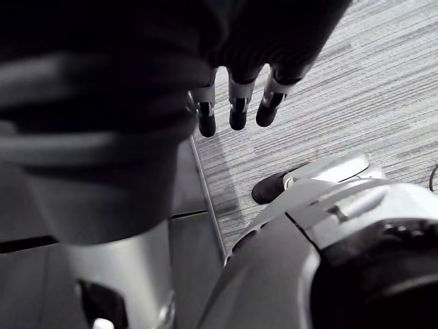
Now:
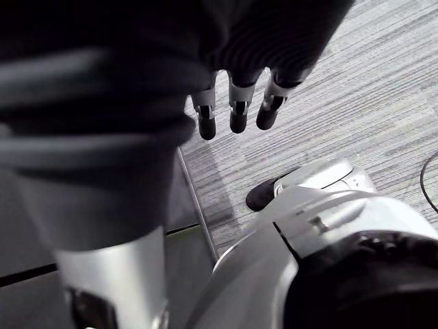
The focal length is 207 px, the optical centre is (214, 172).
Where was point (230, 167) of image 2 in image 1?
[238, 158]
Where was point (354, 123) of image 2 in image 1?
[369, 121]
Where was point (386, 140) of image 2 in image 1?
[399, 141]
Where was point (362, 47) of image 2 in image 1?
[383, 44]
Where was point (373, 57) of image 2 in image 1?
[393, 56]
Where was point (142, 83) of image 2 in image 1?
on the gripper
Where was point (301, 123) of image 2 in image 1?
[314, 118]
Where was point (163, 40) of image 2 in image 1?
on the gripper
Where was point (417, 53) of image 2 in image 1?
out of view
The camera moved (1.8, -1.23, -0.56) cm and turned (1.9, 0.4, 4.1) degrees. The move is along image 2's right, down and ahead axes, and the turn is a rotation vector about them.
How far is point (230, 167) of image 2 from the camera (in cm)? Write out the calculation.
Same point in image 1: (238, 158)
Lens distortion: small
With the camera's turn undone = (238, 158) rotated by (-1.9, -0.4, -4.1) degrees = (236, 163)
Parallax in x = 236 - 230 = 6 px, too small to triangulate
Depth: about 70.1 cm
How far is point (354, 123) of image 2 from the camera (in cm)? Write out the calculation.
Same point in image 1: (369, 121)
Lens distortion: small
With the camera's turn undone = (369, 121) rotated by (-1.9, -0.4, -4.1) degrees = (362, 118)
Parallax in x = 362 - 354 = 8 px, too small to triangulate
Depth: about 61.5 cm
